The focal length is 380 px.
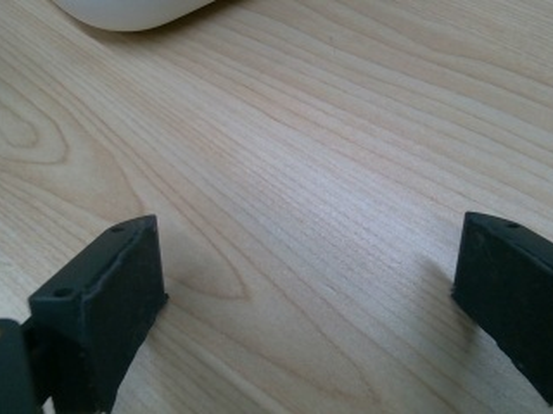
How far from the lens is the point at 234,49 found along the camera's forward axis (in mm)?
153

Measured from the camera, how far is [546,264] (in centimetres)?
6.6

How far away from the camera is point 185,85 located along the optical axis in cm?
14.2

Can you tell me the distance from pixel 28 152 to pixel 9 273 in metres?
0.044

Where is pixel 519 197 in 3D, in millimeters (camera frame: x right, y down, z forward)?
(78, -3, 119)

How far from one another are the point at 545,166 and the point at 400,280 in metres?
0.068

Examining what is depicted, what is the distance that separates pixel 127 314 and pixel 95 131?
83 mm

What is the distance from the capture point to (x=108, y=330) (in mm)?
65

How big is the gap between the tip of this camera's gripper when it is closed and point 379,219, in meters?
0.023

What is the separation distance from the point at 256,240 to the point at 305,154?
0.116 feet

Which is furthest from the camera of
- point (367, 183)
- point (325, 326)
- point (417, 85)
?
point (417, 85)

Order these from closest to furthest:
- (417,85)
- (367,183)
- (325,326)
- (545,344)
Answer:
(545,344)
(325,326)
(367,183)
(417,85)

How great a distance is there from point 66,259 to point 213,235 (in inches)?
1.69

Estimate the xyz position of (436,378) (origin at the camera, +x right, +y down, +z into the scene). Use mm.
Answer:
(40, 43, 93)

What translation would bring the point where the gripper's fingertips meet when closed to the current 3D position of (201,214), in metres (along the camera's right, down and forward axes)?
(-0.032, -0.006, 0.004)

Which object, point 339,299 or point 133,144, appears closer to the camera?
point 339,299

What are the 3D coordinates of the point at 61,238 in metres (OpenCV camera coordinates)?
(-0.064, 0.010, 0.111)

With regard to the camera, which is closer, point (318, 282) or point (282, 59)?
point (318, 282)

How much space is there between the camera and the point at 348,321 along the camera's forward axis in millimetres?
100

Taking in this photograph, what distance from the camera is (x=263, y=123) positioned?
0.438 ft

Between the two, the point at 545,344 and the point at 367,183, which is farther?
the point at 367,183

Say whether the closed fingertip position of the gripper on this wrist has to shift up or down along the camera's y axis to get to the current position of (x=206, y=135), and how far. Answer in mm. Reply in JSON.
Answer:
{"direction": "up", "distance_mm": 34}

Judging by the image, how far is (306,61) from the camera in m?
0.149

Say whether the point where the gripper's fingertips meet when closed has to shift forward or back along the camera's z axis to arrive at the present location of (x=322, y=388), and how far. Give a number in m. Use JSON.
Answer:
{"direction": "back", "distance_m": 0.020}

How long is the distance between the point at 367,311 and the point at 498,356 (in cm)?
3.5

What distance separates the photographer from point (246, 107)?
137 millimetres

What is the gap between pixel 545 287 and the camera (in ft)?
0.214
